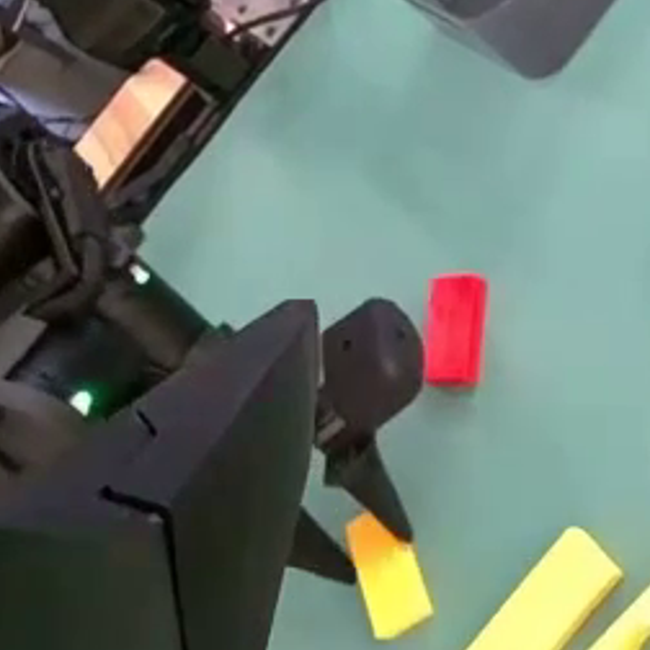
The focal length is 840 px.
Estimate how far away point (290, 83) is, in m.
0.660
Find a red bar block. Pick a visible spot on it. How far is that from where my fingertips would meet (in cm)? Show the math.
Where the fingertips would meet: pixel (514, 344), depth ≈ 10.9 cm
Red bar block: pixel (457, 297), depth ≈ 47.6 cm
Forward = object depth − fingertip depth = 47.6 − 10.9 = 36.7 cm
Right of the fingertips ≈ 0.4 cm
Down from the fingertips ≈ 3.6 cm
Distance = √(forward² + right² + down²) = √(36.7² + 0.4² + 3.6²) = 36.9 cm
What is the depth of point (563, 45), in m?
0.508
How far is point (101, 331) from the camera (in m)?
0.342
